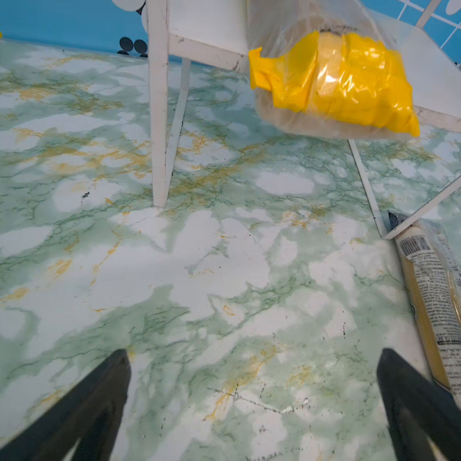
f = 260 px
The span of the yellow bag seen at <339, 79> along its longest direction is 7.5 centimeters.
The estimated depth of the yellow bag seen at <339, 79> from the camera is 10.8 centimeters.
